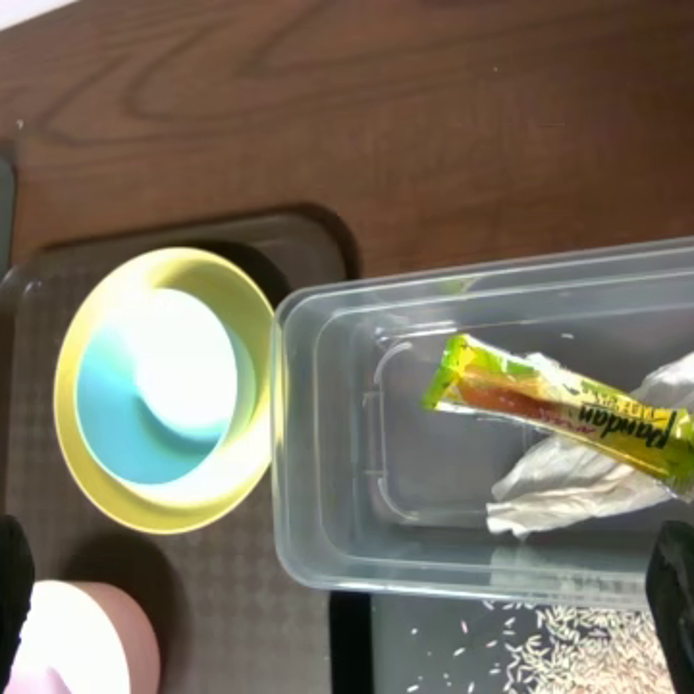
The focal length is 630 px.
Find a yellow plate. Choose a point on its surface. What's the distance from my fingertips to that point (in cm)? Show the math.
Where the fingertips would meet: pixel (330, 573), depth ≈ 9.5 cm
Yellow plate: pixel (189, 270), depth ≈ 41.6 cm
Forward = object depth - fingertip depth = 41.6 - 9.5 = 32.1 cm
Right of the fingertips ≈ -9.4 cm
Down from the fingertips ≈ -8.3 cm
Distance = √(forward² + right² + down²) = √(32.1² + (-9.4)² + (-8.3)²) = 34.5 cm
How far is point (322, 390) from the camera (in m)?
0.315
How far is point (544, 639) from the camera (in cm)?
32.2
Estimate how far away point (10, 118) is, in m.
0.531
